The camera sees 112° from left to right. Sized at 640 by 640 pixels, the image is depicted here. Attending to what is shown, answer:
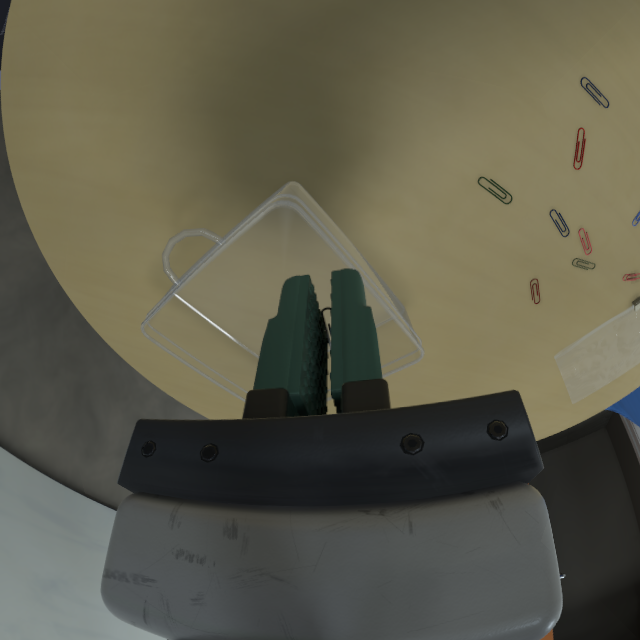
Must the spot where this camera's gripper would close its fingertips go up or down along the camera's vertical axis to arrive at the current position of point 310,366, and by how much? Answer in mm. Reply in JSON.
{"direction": "down", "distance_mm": 18}

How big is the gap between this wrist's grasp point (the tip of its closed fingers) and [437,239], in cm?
10.5

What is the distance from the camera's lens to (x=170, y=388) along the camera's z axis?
32.1cm

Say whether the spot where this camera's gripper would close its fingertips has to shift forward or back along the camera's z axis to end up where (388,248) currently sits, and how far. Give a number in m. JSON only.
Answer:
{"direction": "forward", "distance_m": 0.069}

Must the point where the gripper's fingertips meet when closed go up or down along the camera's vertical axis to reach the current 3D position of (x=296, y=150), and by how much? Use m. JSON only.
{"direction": "up", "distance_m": 0.086}

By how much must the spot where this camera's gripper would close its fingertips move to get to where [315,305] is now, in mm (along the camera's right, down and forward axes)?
(-6, -1, -11)

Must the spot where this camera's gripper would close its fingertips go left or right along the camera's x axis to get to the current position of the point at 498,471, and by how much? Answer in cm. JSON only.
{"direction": "right", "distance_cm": 2.9}

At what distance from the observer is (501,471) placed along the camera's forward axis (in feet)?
0.163

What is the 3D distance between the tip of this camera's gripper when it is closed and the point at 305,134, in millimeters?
96

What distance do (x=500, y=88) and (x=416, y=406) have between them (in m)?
0.170

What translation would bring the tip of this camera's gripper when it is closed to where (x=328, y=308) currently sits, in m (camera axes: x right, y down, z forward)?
(0.000, 0.000, -0.002)

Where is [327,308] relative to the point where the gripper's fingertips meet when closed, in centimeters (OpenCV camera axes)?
(-0.1, 0.0, -0.2)

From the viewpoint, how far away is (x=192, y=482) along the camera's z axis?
0.061 m

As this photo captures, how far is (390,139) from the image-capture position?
15.2 centimetres

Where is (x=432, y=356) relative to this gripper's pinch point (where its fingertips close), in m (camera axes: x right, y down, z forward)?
(0.094, 0.036, 0.140)

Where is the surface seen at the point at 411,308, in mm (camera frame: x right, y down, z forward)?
(67, -8, 234)
